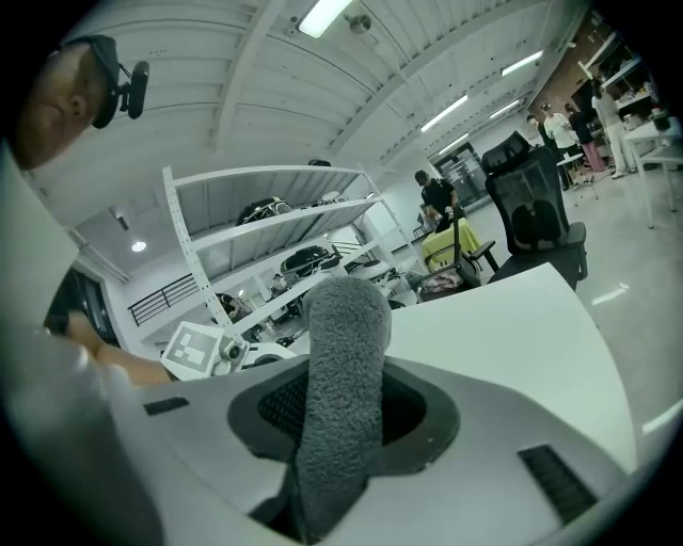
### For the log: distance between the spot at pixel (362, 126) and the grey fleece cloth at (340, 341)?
3.2 m

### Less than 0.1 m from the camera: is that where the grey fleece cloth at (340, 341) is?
Yep

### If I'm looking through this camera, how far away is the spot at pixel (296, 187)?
1.4 m

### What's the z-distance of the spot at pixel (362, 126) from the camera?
2.1 m

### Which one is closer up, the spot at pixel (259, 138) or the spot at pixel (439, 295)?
The spot at pixel (439, 295)

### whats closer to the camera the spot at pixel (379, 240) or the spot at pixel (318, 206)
The spot at pixel (318, 206)

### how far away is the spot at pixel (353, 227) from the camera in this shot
2.3 m

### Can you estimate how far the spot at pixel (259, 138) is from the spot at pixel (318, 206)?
1.5 m

